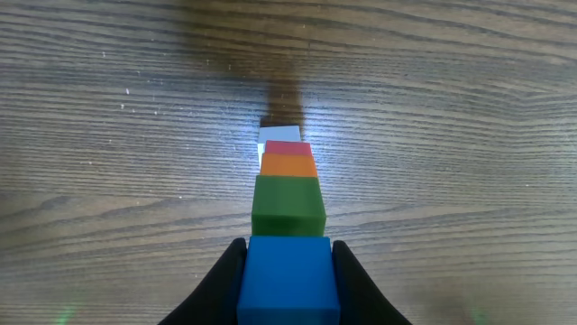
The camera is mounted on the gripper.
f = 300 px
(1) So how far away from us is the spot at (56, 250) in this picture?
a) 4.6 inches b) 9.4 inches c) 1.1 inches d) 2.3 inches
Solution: b
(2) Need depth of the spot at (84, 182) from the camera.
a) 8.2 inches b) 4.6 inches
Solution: a
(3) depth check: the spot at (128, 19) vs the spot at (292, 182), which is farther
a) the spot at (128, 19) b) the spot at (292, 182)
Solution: a
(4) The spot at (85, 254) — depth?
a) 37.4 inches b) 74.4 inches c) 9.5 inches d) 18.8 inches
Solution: c
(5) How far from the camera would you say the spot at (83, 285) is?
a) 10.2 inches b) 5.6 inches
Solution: a
